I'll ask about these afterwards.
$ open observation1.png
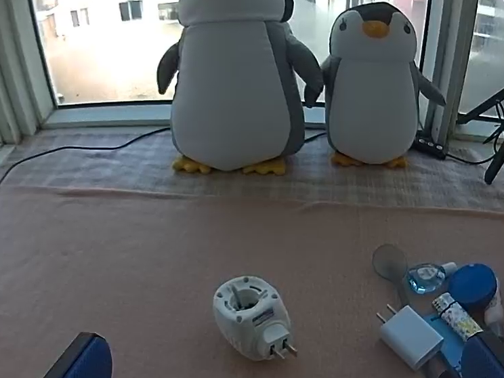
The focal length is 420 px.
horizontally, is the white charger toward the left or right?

right

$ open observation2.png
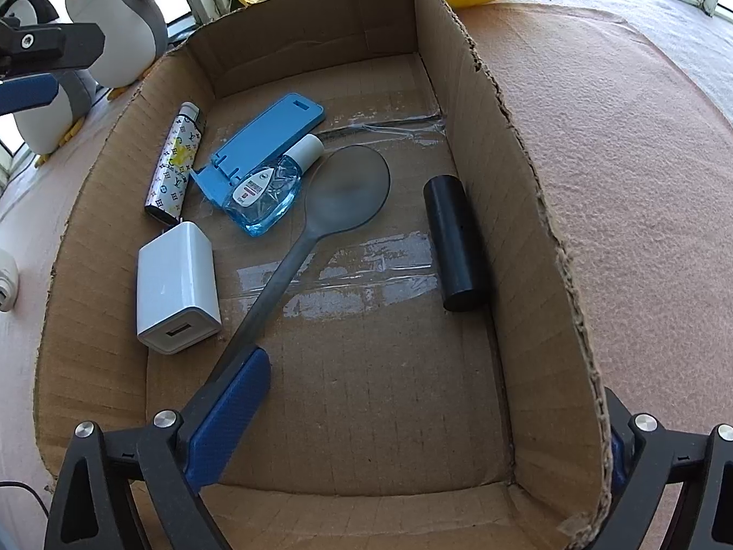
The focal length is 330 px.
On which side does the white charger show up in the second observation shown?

left

